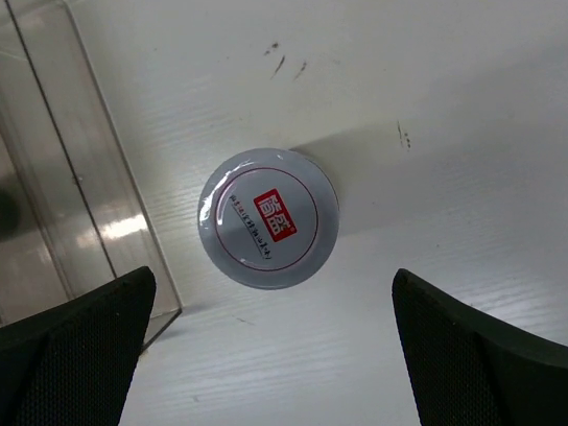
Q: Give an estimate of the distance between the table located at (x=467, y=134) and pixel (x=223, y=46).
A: 16 centimeters.
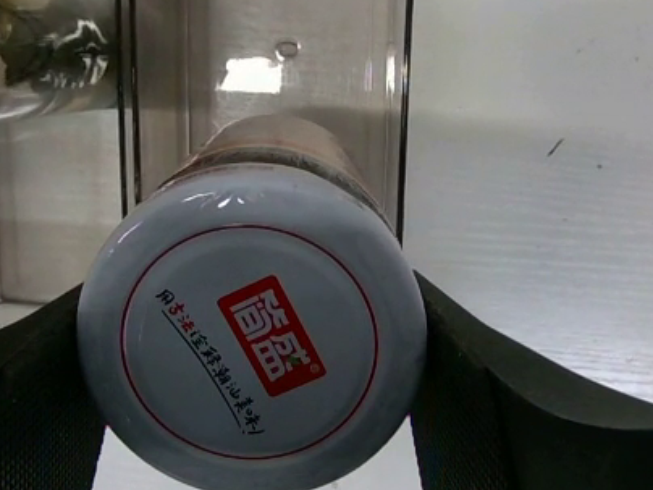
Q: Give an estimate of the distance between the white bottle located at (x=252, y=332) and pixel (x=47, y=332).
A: 3 centimeters.
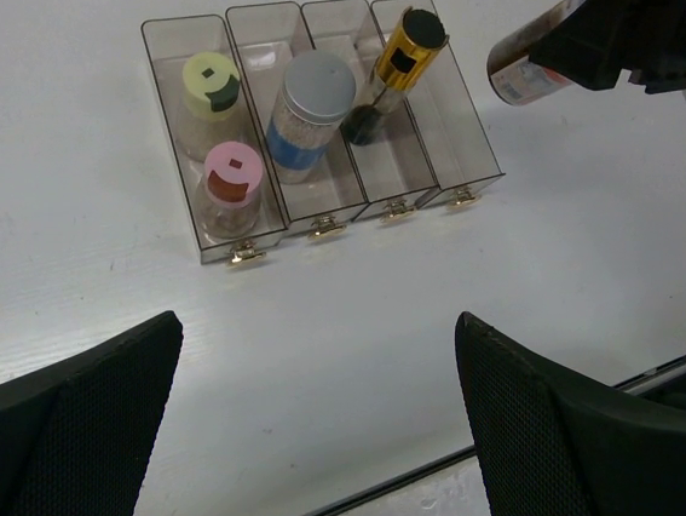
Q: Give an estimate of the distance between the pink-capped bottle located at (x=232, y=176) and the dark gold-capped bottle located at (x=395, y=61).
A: 17 centimeters.
